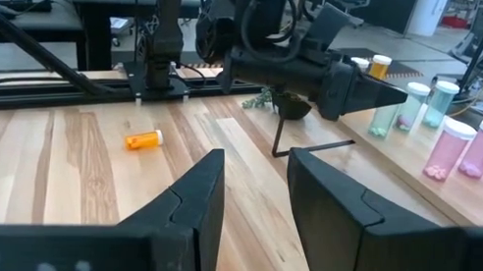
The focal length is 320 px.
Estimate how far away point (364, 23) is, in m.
5.659
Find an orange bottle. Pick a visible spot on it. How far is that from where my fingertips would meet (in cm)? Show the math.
Where the fingertips would meet: at (257, 161), depth: about 10.9 cm
Orange bottle: at (149, 139), depth: about 56.5 cm
Ahead = object depth - fingertip depth = 56.5 - 10.9 = 45.6 cm
Right of the fingertips: about -14.7 cm
Down from the fingertips: about 3.9 cm
Total distance = sqrt(ahead^2 + right^2 + down^2) = sqrt(45.6^2 + (-14.7)^2 + 3.9^2) = 48.1 cm
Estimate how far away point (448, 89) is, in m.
0.418
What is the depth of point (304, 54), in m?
0.374
